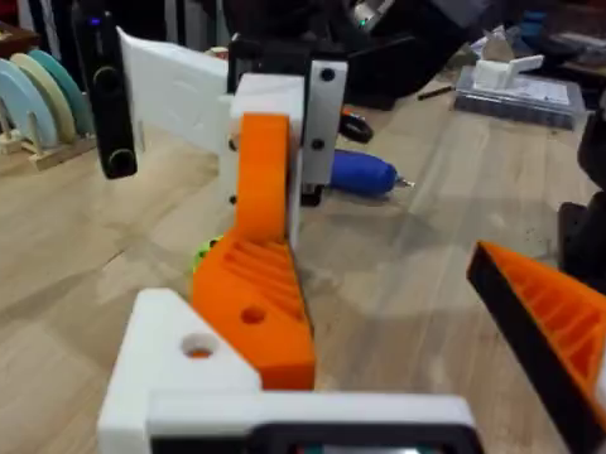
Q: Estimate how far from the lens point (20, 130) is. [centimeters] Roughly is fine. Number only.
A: 56
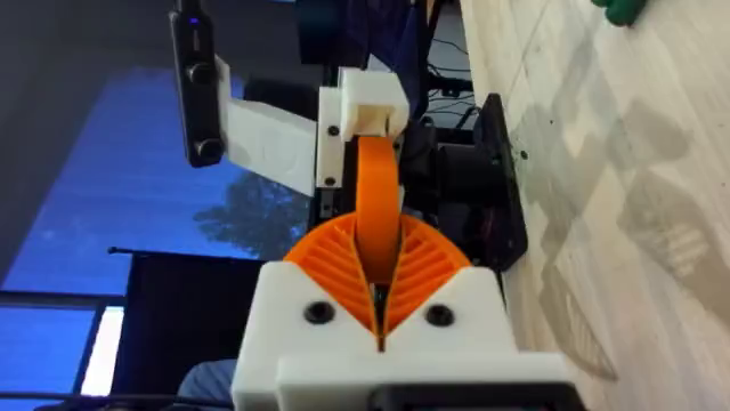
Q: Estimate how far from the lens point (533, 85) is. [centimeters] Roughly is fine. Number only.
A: 40
